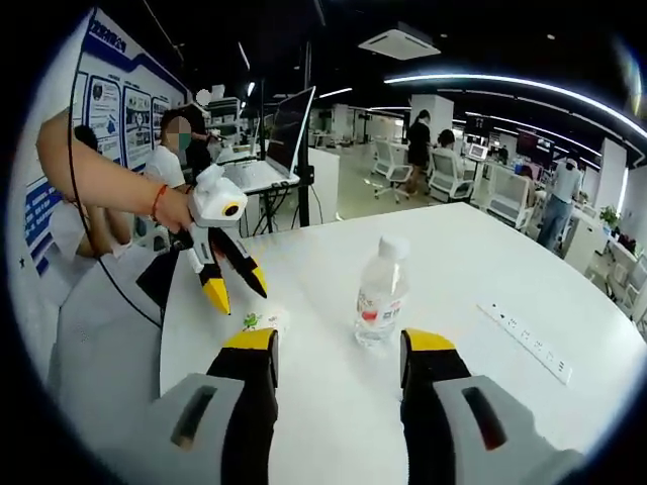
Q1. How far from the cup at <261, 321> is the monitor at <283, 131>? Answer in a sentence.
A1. Measured in 3D, the distance from the monitor at <283, 131> to the cup at <261, 321> is 0.56 m.

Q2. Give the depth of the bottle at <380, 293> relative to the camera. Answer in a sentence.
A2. In this image, the depth of the bottle at <380, 293> is roughly 0.23 m.

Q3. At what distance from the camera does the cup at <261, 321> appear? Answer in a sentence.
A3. Measured from the camera, the cup at <261, 321> is 0.25 m away.

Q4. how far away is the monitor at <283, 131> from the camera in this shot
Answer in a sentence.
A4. From the look of it, the monitor at <283, 131> is 0.59 m from the camera.

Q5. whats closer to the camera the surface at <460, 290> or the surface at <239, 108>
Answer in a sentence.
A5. Comparing the surface at <460, 290> and the surface at <239, 108>, the smaller distance from the camera belongs to the surface at <460, 290>.

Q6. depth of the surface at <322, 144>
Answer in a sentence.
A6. The camera's distance to the surface at <322, 144> comes out to 5.11 m.

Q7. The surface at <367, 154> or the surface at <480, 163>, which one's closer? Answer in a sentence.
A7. Of the surface at <480, 163> and the surface at <367, 154>, nearest the camera position is the surface at <480, 163>.

